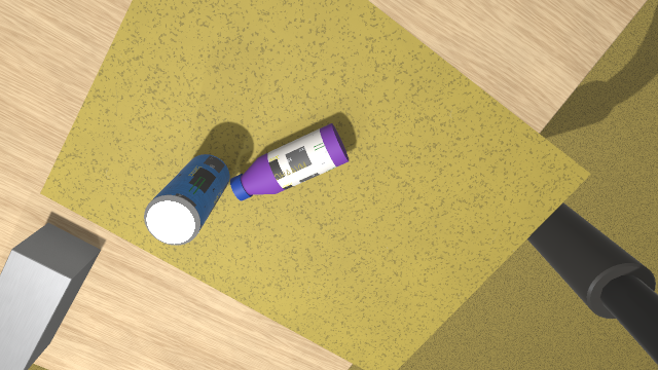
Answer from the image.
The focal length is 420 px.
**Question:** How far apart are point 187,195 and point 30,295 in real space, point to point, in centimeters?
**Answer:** 27.7 centimetres

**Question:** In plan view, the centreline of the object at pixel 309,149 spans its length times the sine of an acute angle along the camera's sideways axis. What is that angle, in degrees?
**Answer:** 65 degrees

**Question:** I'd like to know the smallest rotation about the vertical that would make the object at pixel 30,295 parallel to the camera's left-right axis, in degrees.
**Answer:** 56 degrees

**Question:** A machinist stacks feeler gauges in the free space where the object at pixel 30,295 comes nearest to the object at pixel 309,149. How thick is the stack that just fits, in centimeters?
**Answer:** 21.7 centimetres

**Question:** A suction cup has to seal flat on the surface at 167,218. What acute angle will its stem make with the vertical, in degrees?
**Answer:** 0 degrees

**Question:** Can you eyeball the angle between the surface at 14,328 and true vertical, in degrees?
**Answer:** 90 degrees

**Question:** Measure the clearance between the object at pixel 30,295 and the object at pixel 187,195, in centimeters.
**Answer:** 16.3 centimetres

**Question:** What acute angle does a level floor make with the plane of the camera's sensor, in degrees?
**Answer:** 22 degrees

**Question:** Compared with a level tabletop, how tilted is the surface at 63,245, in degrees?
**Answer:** 90 degrees

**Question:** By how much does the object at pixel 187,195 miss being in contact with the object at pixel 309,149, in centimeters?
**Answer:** 0.6 centimetres

